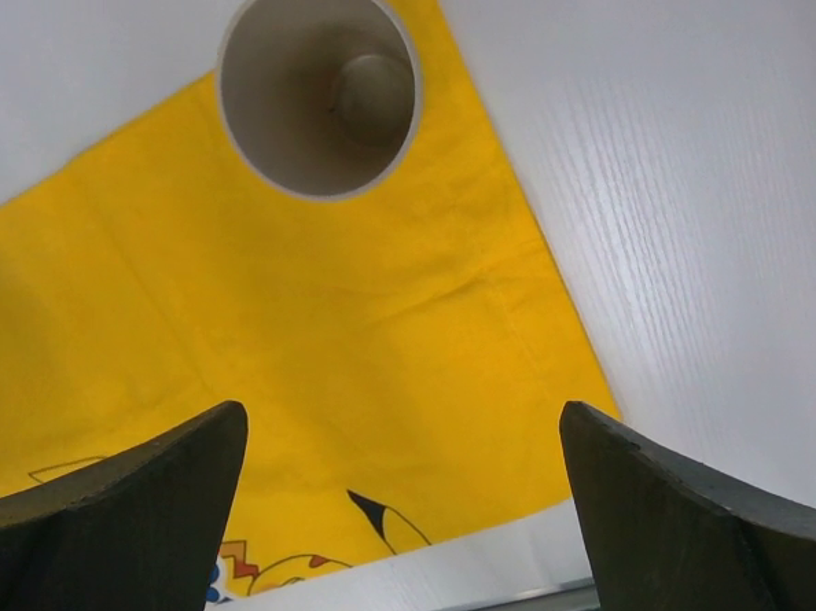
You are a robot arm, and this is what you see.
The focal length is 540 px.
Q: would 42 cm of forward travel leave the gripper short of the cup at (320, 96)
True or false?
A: False.
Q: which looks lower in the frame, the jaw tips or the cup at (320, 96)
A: The jaw tips.
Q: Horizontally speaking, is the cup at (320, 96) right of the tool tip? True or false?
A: False.
